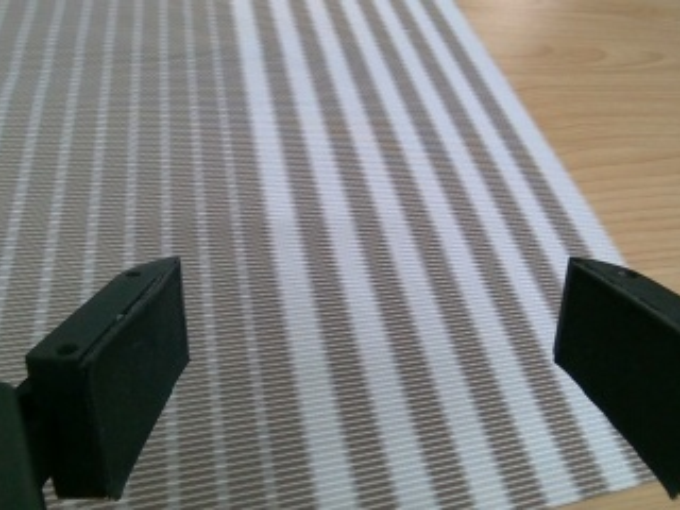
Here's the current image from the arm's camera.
What's the range from the camera to the mat at (x=307, y=213) (m)? Roughly is fine. Answer: Approximately 0.18 meters.
Which one is more in the foreground, the spot at pixel (x=147, y=228) or the spot at pixel (x=593, y=211)? Answer: The spot at pixel (x=147, y=228).
When you look at this photo, can you tell me which of the two, the spot at pixel (x=234, y=143) or the spot at pixel (x=360, y=455), is positioned farther away from the camera that took it? Answer: The spot at pixel (x=234, y=143).
What's the distance from my viewpoint to the spot at pixel (x=24, y=341) (m)? Roughly is fine. Answer: Approximately 0.14 meters.
